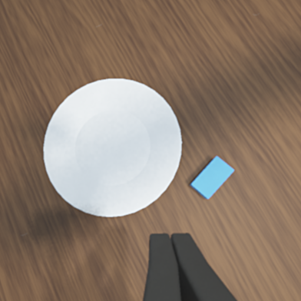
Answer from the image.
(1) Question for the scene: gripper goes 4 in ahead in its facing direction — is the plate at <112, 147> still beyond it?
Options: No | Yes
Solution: Yes
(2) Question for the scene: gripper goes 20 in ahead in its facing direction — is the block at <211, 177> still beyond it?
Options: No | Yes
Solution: No
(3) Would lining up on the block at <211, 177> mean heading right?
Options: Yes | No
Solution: Yes
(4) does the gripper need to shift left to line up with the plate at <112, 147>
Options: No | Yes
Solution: Yes
